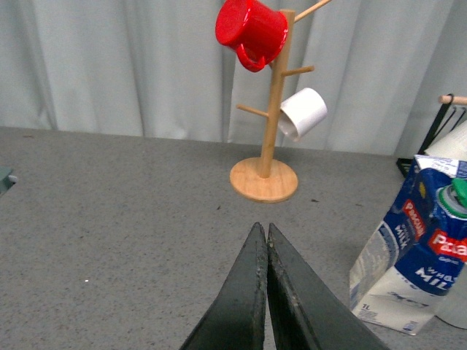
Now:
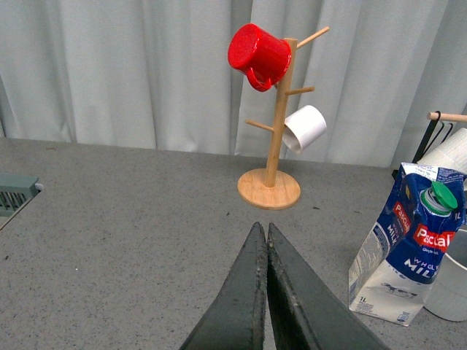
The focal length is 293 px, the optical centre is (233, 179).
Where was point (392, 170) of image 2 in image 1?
[397, 158]
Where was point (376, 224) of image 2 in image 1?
[383, 224]
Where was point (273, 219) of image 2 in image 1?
[268, 213]
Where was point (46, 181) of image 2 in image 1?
[21, 173]
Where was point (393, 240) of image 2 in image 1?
[403, 244]
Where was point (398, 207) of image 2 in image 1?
[409, 206]
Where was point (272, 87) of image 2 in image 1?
[266, 66]
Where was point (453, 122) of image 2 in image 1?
[465, 106]
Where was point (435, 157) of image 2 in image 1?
[448, 145]
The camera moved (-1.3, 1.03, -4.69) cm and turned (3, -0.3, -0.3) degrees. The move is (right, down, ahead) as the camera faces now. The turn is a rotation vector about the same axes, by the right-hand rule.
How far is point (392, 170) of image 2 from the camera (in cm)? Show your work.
Match in image 1: (397, 158)
Lens distortion: small
With the camera's turn undone = (397, 158) rotated by (-3, 0.3, 0.3) degrees = (399, 174)
Disparity in x = 399 - 392 = 7 px, too small to triangulate
Depth ≈ 71.7 cm
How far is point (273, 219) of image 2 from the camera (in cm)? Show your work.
Match in image 1: (268, 213)
Lens distortion: small
With the camera's turn undone = (268, 213) rotated by (-3, 0.3, 0.3) degrees = (270, 229)
Disparity in y = 229 - 219 = 10 px
Pixels from centre = 229 - 179 = 50 px
Depth = (focal length * move down - pixels from centre * move ahead) / disparity = (293 * 1.03 - 50 * (-4.69)) / 10 = (301.79 - (-234.5)) / 10 = 536.29 / 10 = 53.6 cm
